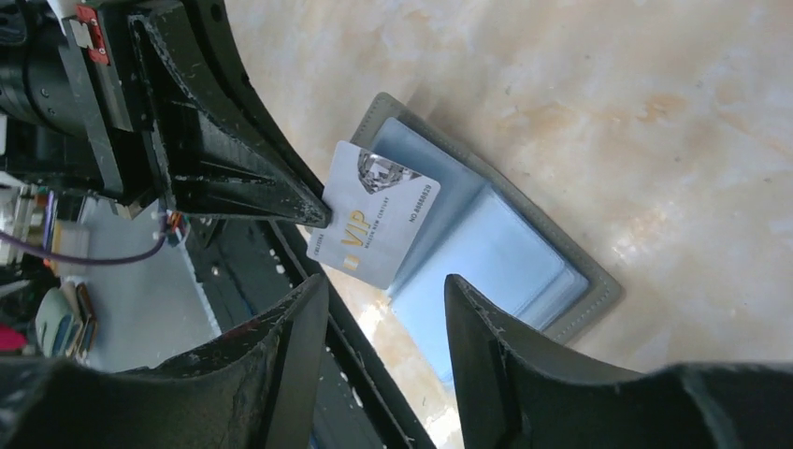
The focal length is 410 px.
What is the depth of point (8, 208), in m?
1.053
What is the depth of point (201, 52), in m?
0.175
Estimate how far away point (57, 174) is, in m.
0.215
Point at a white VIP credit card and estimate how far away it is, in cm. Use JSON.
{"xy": [378, 195], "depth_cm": 20.7}
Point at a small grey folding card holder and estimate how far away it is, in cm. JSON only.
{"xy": [491, 240], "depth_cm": 20.4}
